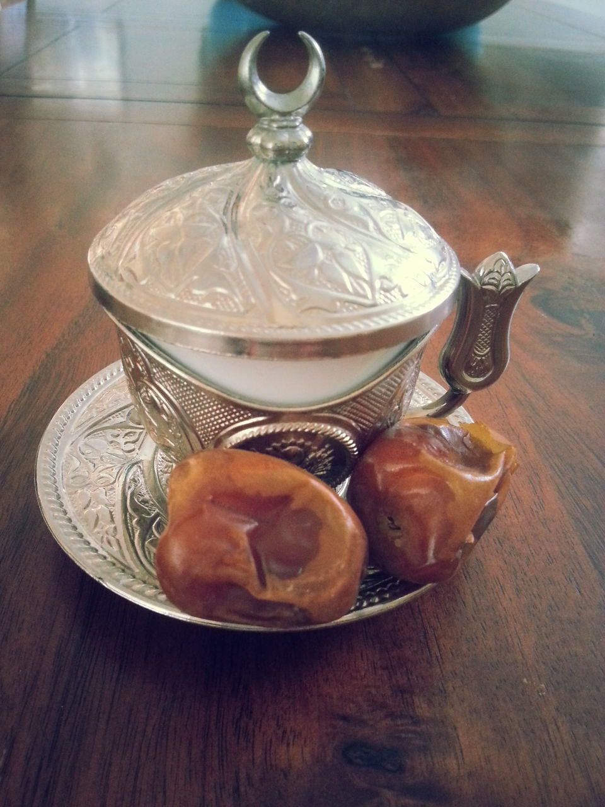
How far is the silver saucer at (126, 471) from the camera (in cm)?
15.4
